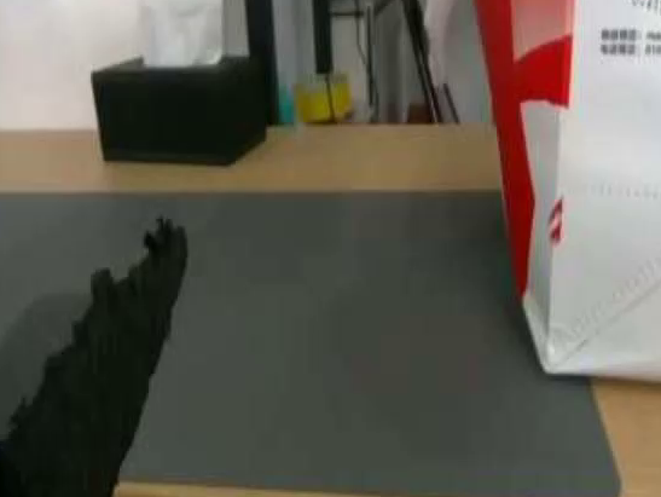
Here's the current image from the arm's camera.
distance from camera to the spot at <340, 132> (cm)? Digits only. 89.0
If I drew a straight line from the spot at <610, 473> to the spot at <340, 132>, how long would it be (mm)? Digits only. 630
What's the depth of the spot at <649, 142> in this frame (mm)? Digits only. 324
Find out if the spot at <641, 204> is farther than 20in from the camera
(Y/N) N
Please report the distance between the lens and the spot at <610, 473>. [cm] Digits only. 31.9
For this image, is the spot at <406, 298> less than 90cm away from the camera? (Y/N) Y
